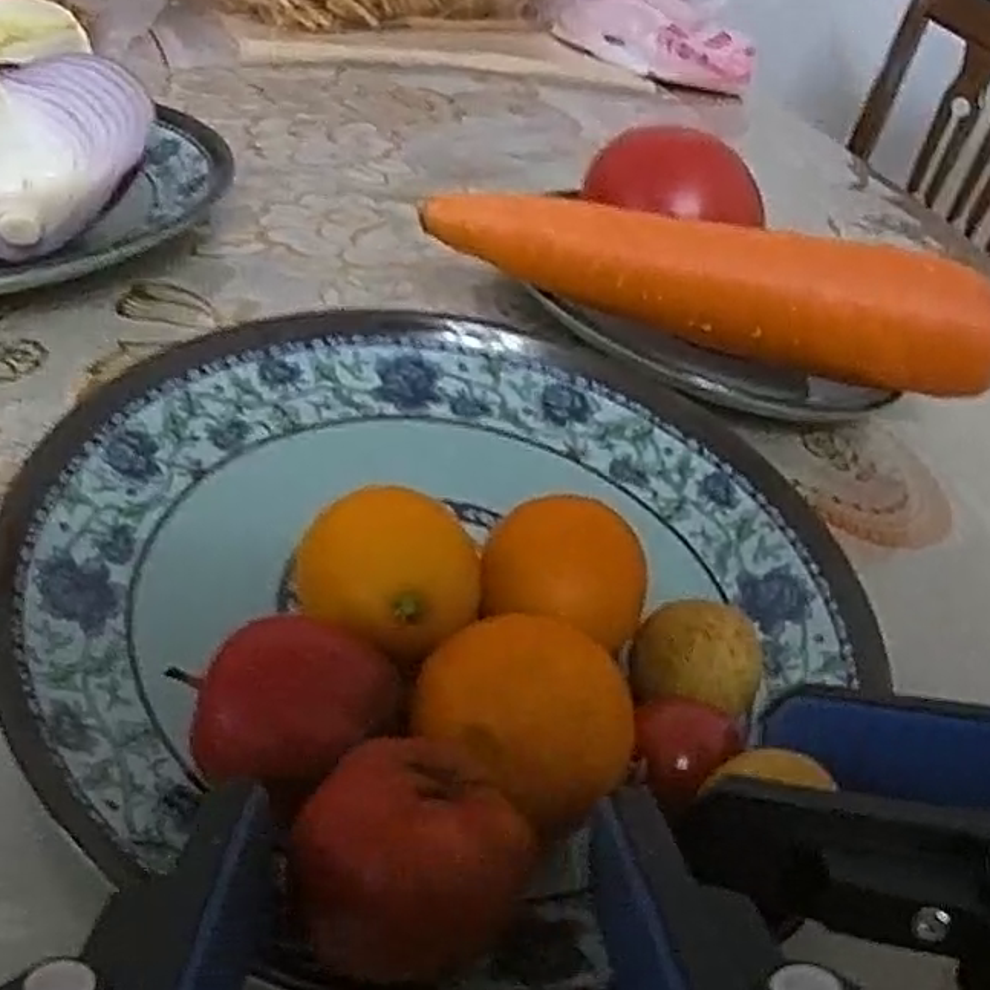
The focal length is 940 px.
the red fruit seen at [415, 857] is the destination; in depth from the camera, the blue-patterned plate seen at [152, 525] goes closer
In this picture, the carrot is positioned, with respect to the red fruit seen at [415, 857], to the right.
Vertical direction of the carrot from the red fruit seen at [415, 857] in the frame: up
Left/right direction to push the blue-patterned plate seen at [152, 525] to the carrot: right.
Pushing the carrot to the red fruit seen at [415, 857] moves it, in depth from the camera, closer
